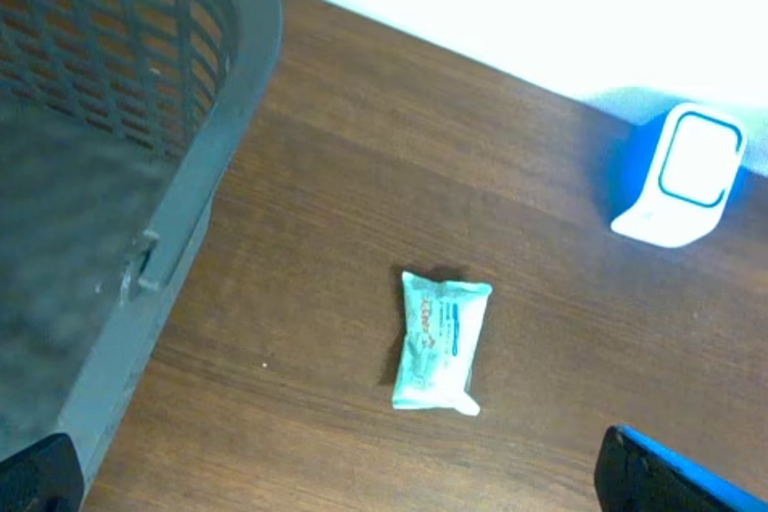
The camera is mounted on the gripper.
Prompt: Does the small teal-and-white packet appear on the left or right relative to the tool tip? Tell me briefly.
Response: Hmm, right.

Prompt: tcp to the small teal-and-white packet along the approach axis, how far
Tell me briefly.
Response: Around 0.359 m to go.

